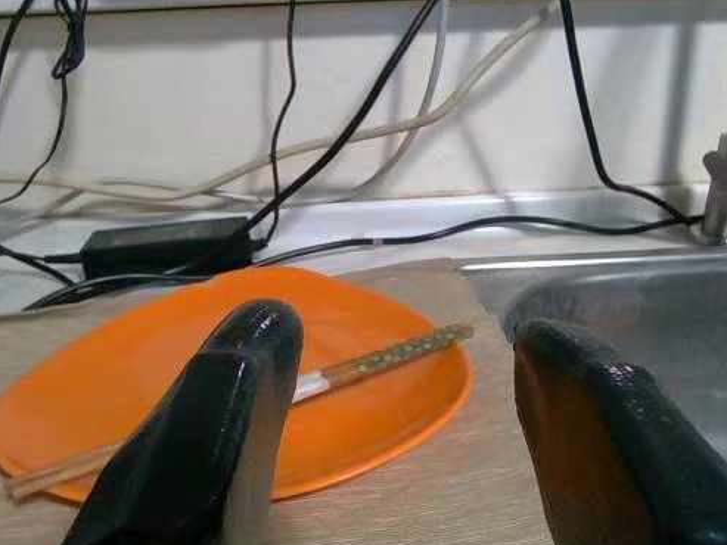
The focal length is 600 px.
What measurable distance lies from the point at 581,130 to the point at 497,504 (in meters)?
0.39

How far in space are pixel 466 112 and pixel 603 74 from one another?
0.12m

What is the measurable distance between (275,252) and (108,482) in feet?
1.47

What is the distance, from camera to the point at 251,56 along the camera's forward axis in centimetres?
47.7

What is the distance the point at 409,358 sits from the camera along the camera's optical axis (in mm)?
323

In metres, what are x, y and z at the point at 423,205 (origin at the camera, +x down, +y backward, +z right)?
(-0.059, -0.535, 0.054)

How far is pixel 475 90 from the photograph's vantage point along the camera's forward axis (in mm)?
504

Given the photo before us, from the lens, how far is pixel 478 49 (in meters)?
0.49

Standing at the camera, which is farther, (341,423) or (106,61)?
(106,61)

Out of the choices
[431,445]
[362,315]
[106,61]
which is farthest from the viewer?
[106,61]

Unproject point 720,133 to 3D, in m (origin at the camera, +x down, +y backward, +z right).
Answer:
(-0.122, -0.525, 0.312)

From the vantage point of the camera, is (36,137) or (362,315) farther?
(36,137)

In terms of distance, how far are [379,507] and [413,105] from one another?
355 millimetres

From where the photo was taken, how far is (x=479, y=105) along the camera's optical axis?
0.51 meters

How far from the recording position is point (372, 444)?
25.9cm

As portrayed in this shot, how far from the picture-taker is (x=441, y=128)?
51.5 cm

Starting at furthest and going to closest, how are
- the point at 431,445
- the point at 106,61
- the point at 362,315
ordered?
the point at 106,61 → the point at 362,315 → the point at 431,445

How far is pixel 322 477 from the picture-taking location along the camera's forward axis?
239 millimetres

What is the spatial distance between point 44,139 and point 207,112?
137 millimetres

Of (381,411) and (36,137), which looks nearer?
(381,411)

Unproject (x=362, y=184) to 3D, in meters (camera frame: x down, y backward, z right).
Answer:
(-0.076, -0.527, -0.002)

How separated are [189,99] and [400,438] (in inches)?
13.76

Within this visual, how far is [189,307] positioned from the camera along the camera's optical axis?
39.6 centimetres
